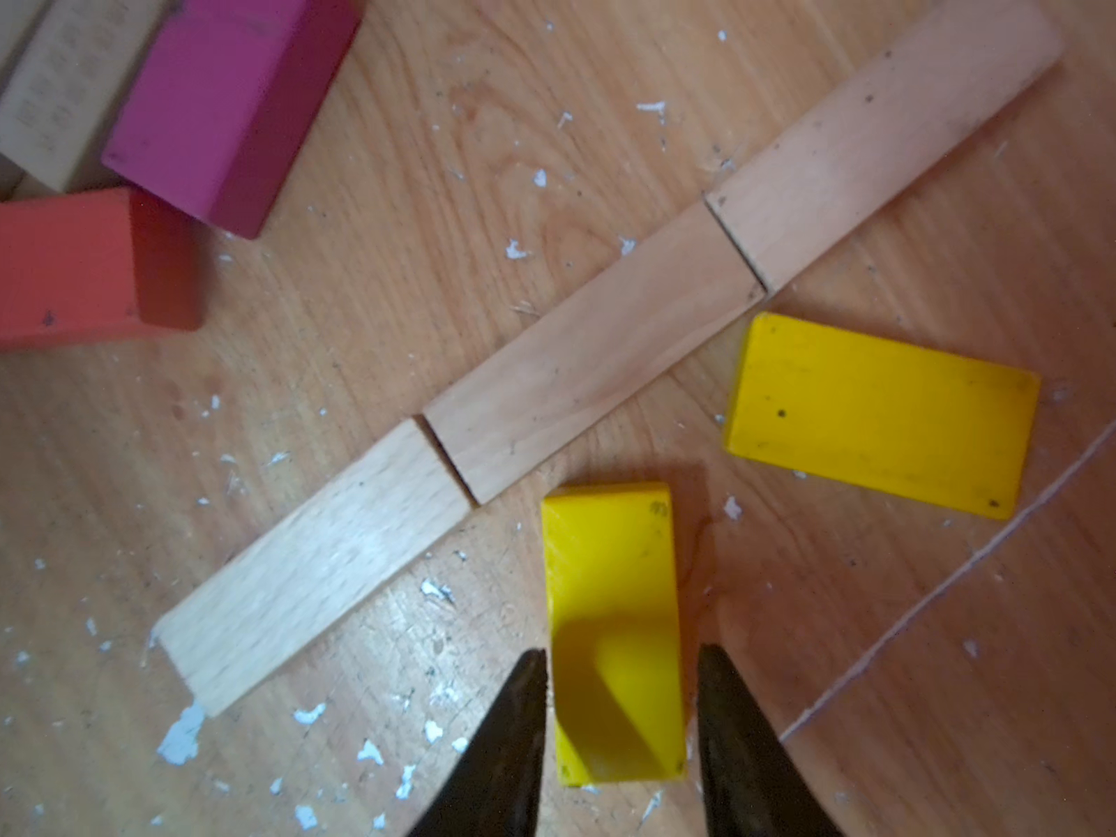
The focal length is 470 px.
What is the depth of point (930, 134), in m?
0.098
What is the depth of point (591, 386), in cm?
10.3
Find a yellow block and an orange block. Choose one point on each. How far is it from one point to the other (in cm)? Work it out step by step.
Yellow block: at (854, 408), depth ~ 9.8 cm
Orange block: at (81, 266), depth ~ 10.8 cm
Gap across the image ~ 17.7 cm
Depth gap = 10.8 - 9.8 = 1.0 cm
Straight-line distance = sqrt(gap across the image**2 + depth gap**2) = sqrt(17.7**2 + 1.0**2) = 17.7 cm
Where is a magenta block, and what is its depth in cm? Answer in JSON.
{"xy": [240, 68], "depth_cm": 10.9}
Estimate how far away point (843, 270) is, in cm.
11.3
